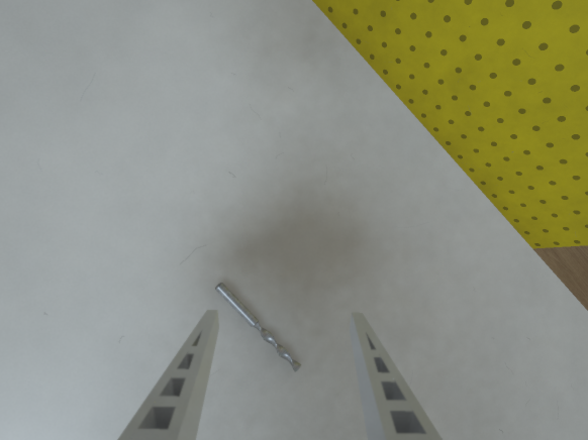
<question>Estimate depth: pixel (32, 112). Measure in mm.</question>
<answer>Measured from the camera, pixel (32, 112) is 155 mm away.</answer>
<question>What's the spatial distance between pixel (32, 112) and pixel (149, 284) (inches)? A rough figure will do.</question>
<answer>From pixel (32, 112) to pixel (149, 284) it is 4 in.</answer>
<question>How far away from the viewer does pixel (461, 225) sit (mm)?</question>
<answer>The estimated depth of pixel (461, 225) from the camera is 242 mm.</answer>
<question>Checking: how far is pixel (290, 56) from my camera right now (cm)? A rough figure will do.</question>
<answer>Seen from the camera, pixel (290, 56) lies at a depth of 21 cm.</answer>
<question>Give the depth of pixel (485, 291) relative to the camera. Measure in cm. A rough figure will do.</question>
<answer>From where the picture was taken, pixel (485, 291) is about 24 cm away.</answer>
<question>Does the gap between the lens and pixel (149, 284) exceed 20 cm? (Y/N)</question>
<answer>N</answer>
